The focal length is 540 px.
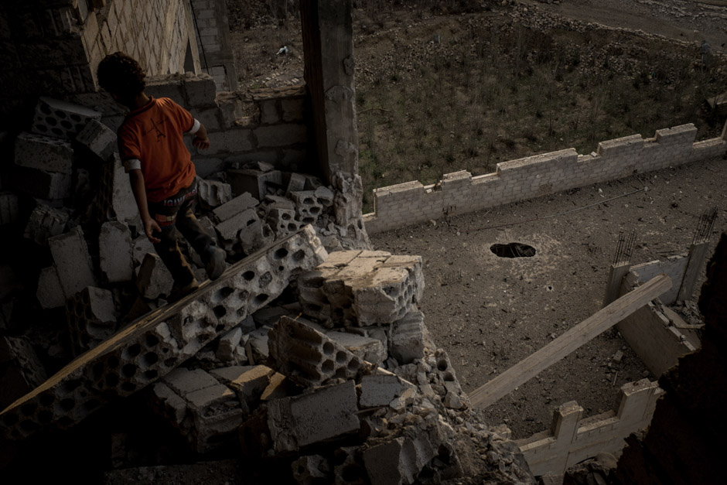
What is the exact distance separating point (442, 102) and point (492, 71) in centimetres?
266

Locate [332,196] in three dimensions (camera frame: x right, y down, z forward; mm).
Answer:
(-360, -524, 6250)

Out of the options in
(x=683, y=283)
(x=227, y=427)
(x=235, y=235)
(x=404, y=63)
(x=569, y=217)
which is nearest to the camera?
(x=227, y=427)

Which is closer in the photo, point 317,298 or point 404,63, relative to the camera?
point 317,298

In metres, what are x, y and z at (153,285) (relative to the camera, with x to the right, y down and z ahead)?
(-1.82, 0.37, 4.71)

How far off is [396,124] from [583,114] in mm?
5050

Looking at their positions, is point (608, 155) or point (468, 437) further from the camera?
point (608, 155)

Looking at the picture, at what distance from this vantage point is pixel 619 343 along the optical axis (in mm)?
9008

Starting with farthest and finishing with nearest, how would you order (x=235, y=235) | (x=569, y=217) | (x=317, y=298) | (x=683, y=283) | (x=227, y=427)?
(x=569, y=217) > (x=683, y=283) > (x=235, y=235) > (x=317, y=298) > (x=227, y=427)

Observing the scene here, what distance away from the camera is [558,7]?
19922 mm

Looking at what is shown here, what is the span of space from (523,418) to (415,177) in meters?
6.16

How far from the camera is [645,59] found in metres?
16.6

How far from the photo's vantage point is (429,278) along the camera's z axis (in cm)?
994

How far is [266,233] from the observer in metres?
5.81

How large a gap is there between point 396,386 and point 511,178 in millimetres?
8393

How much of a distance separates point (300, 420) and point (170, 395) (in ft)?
3.35

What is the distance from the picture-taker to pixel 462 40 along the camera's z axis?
18.2 m

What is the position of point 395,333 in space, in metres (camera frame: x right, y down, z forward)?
(0.27, 0.76, 4.52)

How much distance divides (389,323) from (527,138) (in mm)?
10468

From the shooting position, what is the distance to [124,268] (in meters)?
5.00

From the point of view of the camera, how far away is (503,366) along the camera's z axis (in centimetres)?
837

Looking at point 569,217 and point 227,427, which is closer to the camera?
point 227,427

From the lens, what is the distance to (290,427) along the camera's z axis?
3.36 metres
